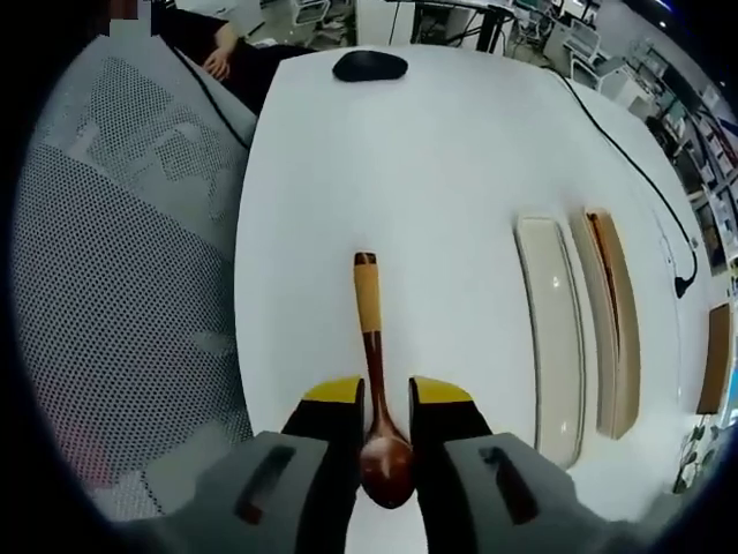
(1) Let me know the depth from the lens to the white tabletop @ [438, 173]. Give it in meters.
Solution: 0.201 meters.
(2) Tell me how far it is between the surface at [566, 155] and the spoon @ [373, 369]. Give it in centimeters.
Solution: 33.3 centimeters.
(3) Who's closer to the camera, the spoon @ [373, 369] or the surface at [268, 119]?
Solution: The spoon @ [373, 369].
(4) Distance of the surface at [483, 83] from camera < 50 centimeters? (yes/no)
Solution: Yes.
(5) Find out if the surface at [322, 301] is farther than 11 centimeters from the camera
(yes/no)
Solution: Yes.
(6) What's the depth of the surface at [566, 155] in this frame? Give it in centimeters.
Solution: 22.2 centimeters.
